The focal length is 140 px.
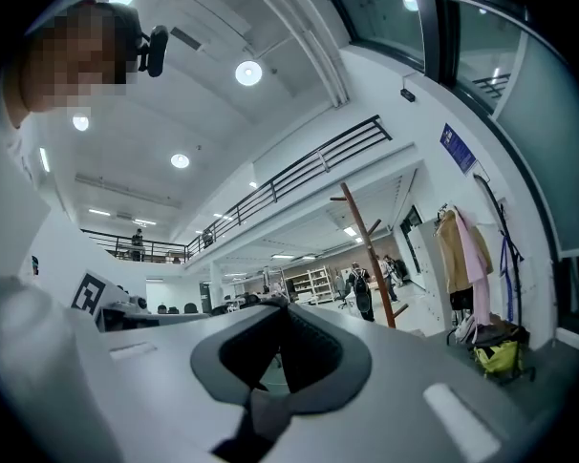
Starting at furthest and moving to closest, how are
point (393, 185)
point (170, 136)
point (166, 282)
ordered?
point (166, 282) → point (170, 136) → point (393, 185)

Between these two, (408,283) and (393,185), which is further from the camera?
(408,283)

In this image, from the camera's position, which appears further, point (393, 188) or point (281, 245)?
point (281, 245)

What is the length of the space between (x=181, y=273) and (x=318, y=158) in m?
6.682

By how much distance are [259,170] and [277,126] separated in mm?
1383

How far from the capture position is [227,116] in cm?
349.5

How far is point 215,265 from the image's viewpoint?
13.556ft

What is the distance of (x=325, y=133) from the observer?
294.5cm

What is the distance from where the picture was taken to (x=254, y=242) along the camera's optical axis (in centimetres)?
339.5

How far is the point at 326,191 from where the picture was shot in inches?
95.27

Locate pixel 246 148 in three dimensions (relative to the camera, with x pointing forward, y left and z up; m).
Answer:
(4.125, 1.339, 2.640)

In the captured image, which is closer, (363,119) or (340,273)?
(363,119)

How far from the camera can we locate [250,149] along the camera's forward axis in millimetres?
4030

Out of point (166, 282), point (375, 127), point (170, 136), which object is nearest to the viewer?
point (375, 127)

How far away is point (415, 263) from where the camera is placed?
16.027 feet

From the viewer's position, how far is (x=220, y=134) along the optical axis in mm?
3904

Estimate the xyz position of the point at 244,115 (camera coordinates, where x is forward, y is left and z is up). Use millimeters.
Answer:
(3621, 1370, 3534)

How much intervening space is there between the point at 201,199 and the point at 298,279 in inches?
222.01

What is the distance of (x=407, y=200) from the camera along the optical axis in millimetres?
3050

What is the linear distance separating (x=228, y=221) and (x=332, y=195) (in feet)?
10.945

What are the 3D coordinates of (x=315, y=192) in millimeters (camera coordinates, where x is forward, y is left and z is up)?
(2495, -466, 696)

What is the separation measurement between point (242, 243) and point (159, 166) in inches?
178.60

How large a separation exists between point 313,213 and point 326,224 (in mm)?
1610
